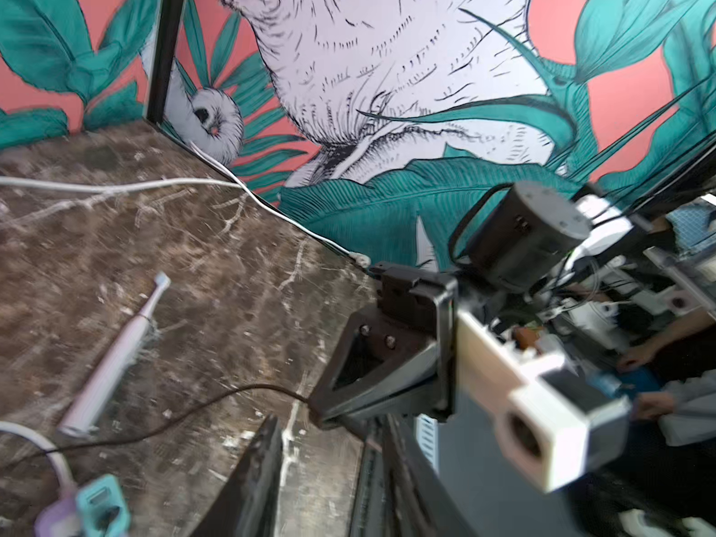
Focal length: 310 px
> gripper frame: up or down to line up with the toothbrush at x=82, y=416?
down
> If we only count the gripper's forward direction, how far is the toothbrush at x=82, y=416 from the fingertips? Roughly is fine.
approx. 14 cm
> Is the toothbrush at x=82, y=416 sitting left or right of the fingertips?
left
